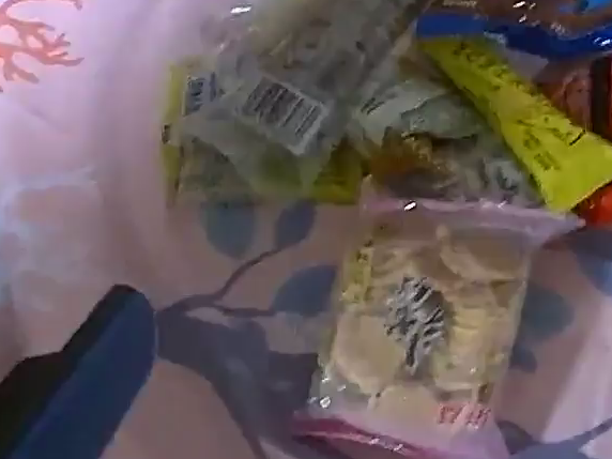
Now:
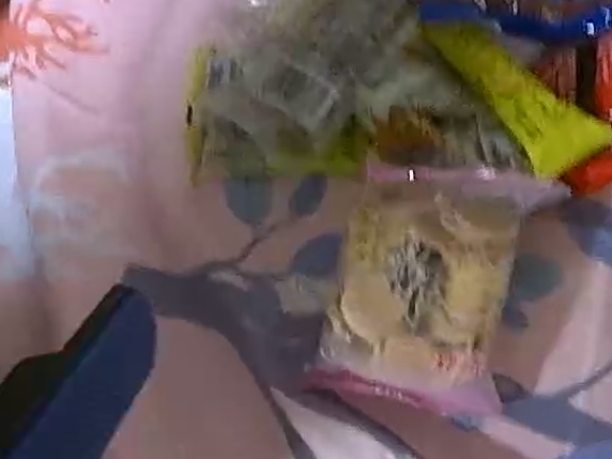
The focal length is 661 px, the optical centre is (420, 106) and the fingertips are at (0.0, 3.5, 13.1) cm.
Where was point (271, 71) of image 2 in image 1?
[254, 88]
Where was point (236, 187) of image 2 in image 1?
[216, 214]
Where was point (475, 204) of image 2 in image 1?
[481, 239]
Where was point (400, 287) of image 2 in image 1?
[398, 331]
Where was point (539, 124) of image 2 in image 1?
[552, 152]
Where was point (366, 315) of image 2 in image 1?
[361, 361]
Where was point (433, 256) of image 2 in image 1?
[435, 296]
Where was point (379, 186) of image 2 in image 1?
[374, 218]
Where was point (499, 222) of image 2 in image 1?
[507, 258]
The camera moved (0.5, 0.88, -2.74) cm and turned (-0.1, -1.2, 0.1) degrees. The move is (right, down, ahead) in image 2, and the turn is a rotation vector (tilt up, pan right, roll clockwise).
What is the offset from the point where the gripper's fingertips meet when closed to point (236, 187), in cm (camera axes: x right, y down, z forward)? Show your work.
Match in image 1: (216, 214)
Lens distortion: too large to triangulate
Estimated depth ≈ 32.0 cm
Right of the camera ≈ -9.2 cm
Down from the camera ≈ 4.1 cm
Offset = (right, down, depth) − fingertips = (-9.2, 4.1, 32.0) − (0.0, 3.5, 13.1) = (-9.2, 0.6, 18.9) cm
Is that point where the fingertips would close? no
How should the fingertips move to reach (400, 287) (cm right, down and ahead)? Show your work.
Match in image 1: (398, 331)
Lens distortion: too large to triangulate
Estimated depth ≈ 25.6 cm
Right of the camera ≈ -0.8 cm
Down from the camera ≈ 7.2 cm
Offset = (right, down, depth) − fingertips = (-0.8, 7.2, 25.6) − (0.0, 3.5, 13.1) = (-0.8, 3.7, 12.5) cm
Is that point where the fingertips would close? no
